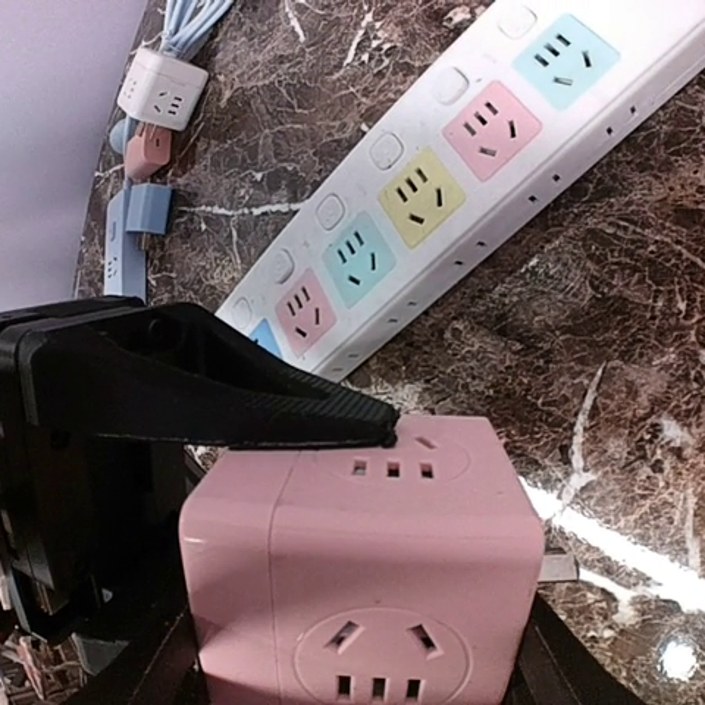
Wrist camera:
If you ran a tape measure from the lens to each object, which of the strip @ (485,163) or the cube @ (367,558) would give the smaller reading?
the cube

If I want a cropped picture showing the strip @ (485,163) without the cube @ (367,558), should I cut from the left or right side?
left

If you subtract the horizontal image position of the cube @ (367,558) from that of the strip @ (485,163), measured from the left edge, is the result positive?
yes

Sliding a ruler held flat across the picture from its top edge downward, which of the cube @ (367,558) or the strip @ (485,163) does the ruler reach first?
the strip

